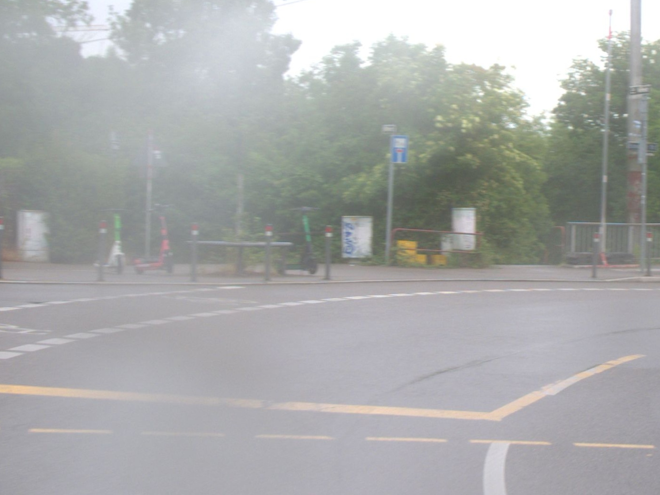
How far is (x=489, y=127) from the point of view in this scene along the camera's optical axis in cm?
3915

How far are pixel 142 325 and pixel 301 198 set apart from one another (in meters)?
23.5

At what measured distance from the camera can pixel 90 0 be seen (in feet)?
184

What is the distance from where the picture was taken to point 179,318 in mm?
19368

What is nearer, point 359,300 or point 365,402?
point 365,402

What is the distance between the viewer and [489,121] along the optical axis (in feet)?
127

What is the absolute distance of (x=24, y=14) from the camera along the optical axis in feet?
167

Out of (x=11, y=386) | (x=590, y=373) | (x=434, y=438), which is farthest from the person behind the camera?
(x=590, y=373)

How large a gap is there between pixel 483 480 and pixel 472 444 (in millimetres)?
1344

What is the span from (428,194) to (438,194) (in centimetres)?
29

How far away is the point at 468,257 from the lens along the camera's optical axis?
38.2 meters

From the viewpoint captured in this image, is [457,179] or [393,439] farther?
[457,179]

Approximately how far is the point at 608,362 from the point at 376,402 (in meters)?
5.29

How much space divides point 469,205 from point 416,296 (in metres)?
14.3

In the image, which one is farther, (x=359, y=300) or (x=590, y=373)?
(x=359, y=300)

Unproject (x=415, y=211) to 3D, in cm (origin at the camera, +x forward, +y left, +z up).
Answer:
(3988, -210, 88)

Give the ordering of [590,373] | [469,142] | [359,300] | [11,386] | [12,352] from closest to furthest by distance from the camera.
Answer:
[11,386] → [12,352] → [590,373] → [359,300] → [469,142]

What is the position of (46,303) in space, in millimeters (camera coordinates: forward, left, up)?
(20309, 3524, -691)

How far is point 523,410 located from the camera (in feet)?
43.0

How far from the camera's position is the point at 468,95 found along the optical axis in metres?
40.0

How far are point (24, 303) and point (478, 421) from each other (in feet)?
31.3

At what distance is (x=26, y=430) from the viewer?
10.6 m

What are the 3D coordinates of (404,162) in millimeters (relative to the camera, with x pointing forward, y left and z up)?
(37293, -1711, 1932)
